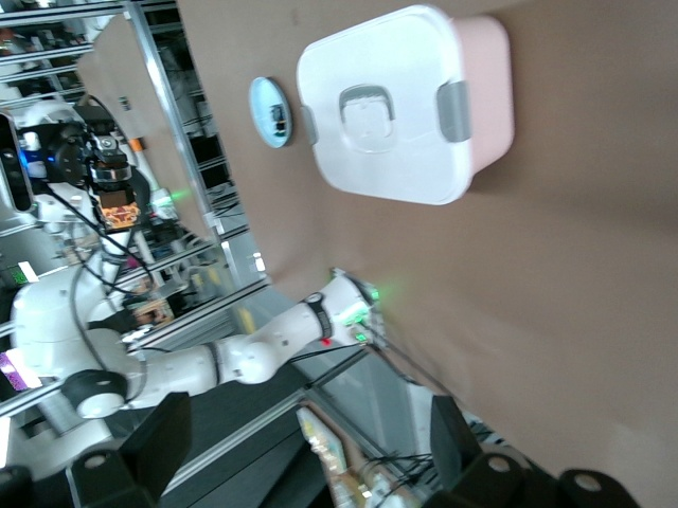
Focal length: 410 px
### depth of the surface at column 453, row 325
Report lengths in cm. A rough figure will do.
87

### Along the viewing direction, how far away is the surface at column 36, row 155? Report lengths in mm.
485

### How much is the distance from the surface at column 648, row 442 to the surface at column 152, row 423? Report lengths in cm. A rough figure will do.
74

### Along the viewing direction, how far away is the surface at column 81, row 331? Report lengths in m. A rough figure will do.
0.78

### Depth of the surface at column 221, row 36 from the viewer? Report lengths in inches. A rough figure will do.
47

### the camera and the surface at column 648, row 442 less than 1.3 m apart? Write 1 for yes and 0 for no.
1

